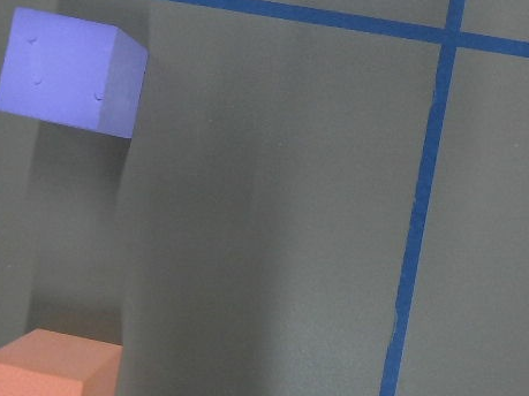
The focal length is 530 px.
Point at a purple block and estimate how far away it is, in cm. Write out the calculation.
Location: (74, 71)
Opposite edges: (5, 57), (141, 86)
Span in the image = √((141 - 5)² + (86 - 57)²) = 139 px
Physical span ≈ 8.0 cm
Distance from the camera = focal length · physical span / span in the image = 530 · 8.0 / 139 = 30.5 cm
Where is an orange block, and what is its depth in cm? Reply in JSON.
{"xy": [45, 388], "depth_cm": 29.6}
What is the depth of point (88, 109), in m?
0.298
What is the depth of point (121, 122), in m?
0.333
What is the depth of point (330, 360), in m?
0.350
